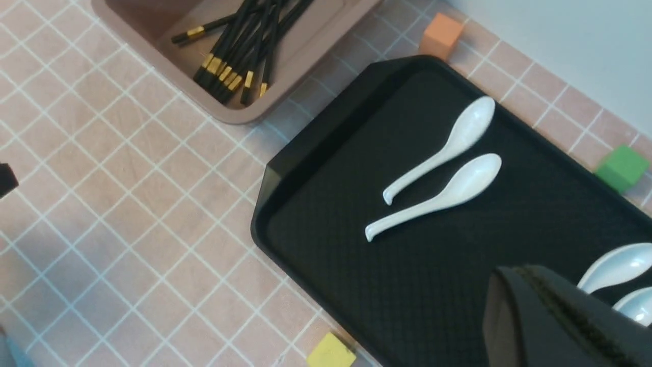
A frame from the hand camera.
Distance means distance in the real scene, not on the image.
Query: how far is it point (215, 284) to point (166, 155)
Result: 162 millimeters
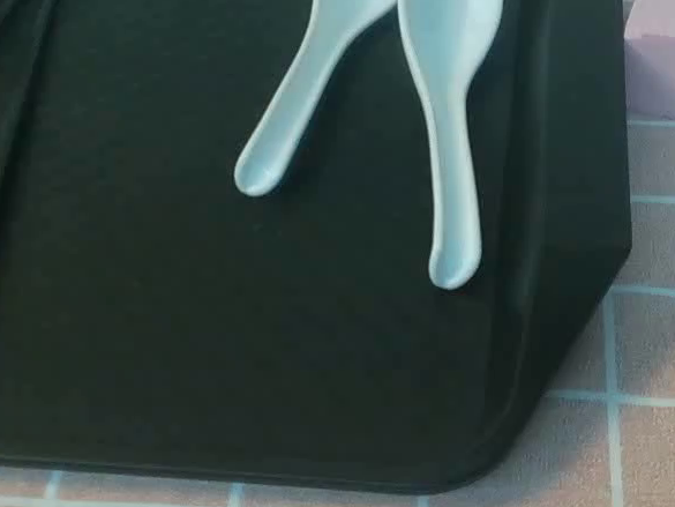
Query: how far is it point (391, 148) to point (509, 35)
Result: 76 millimeters
